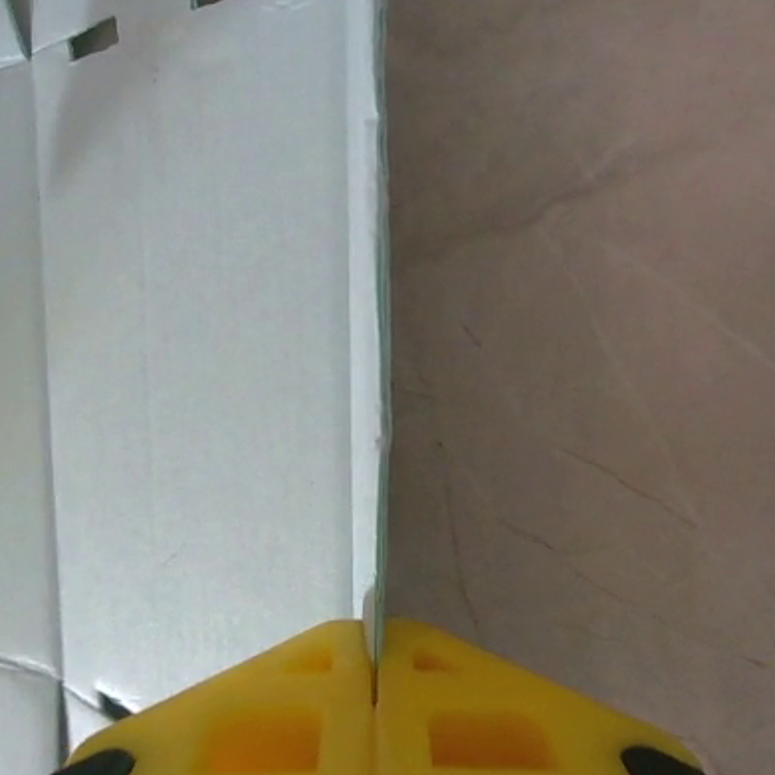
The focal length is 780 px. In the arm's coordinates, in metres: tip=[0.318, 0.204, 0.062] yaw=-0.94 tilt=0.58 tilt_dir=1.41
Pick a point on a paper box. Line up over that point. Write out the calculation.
Paper box: at (90, 240)
Spot straight below the gripper: (493, 549)
Error right in the picture ≈ -0.090 m
Error up in the picture ≈ 0.060 m
Picture right, in the arm's axes = (cos(yaw), sin(yaw)) = (cos(-0.94), sin(-0.94)) = (0.590, -0.808)
Picture up, in the arm's axes = (-sin(yaw), cos(yaw)) = (0.808, 0.590)
Move = error right * picture right + error up * picture up = -0.090 * (0.590, -0.808) + 0.060 * (0.808, 0.590) = (-0.005, 0.108) m
New position = tip + move = (0.318, 0.204) + (-0.005, 0.108) = (0.313, 0.312) m
Distance to move = sqrt((-0.005)^2 + 0.108^2) = 0.108 m
Already lined up (within 0.02 m)? 0.108 >= 0.02, so no
